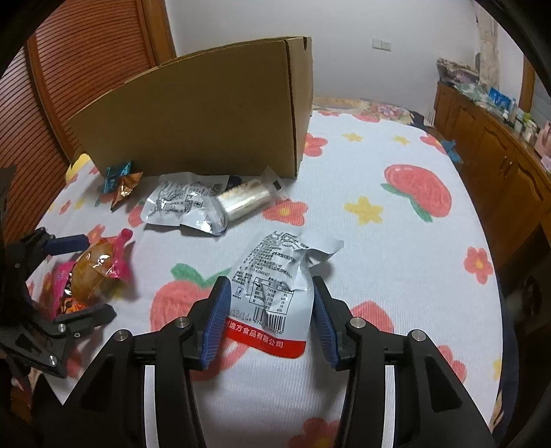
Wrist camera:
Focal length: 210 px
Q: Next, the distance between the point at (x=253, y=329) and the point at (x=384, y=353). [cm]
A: Looks like 7.3 cm.
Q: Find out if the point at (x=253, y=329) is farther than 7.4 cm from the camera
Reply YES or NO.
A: YES.
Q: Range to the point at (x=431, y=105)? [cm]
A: About 133.1 cm.
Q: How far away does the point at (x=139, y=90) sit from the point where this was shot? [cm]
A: It's about 13.1 cm away.
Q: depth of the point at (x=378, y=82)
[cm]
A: Depth: 138.5 cm.
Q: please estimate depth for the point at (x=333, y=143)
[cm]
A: 22.3 cm or so.
